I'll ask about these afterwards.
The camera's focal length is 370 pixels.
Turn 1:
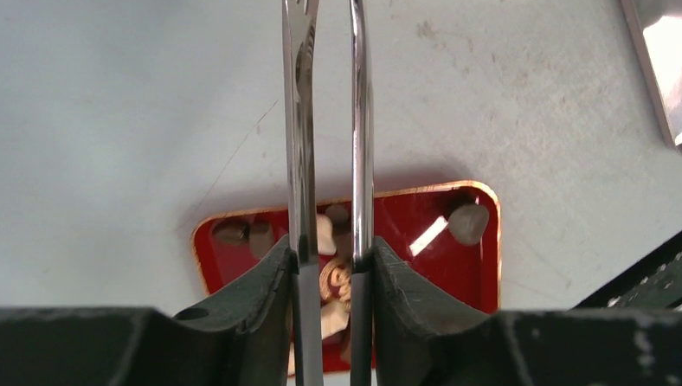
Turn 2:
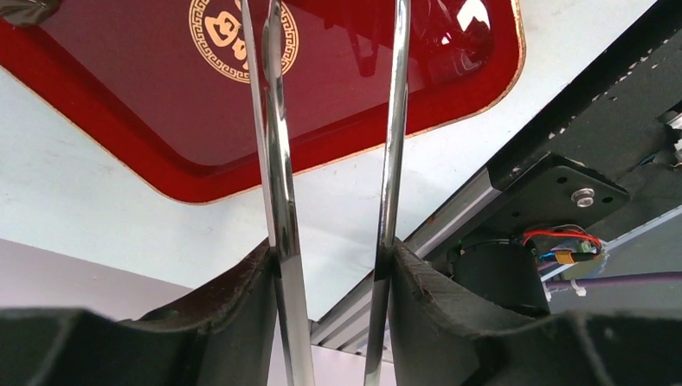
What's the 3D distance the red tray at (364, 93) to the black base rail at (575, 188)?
That's roughly 16cm.
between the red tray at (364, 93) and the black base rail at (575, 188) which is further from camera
The farther one is the black base rail.
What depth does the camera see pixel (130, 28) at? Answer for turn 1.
Estimated at 26cm.
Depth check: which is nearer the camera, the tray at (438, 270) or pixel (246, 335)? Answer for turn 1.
The nearer one is pixel (246, 335).
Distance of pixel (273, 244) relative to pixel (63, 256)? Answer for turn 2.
Best guess: 39cm.
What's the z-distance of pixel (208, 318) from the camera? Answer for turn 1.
Depth: 7cm.
